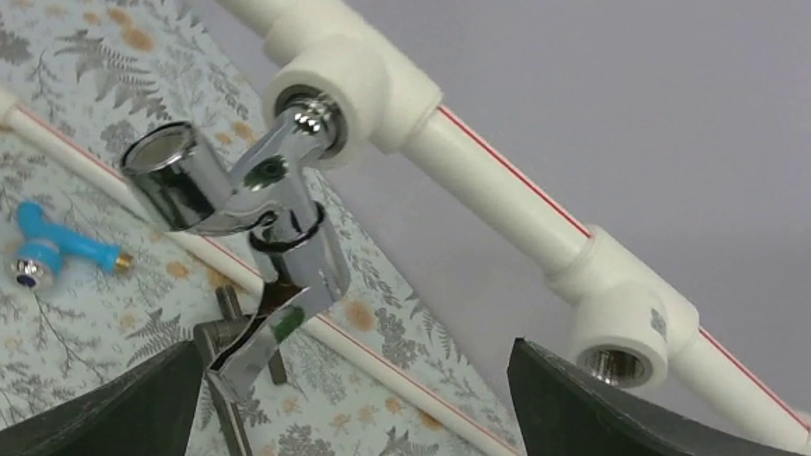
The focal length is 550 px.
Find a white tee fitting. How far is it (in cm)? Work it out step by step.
Position in the image: (635, 322)
Endpoints: (560, 271), (668, 362)
Span in pixels = √((668 - 560)² + (362 - 271)²) = 141 px
Actual span ≈ 5.3 cm
Distance = focal length · actual span / span in pixels = 550 · 5.3 / 141 = 20.7 cm
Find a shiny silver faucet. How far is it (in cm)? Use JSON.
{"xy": [172, 168], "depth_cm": 12.6}
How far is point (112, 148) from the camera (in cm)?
60.3
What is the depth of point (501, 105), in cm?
60.4
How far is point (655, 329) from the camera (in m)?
0.21
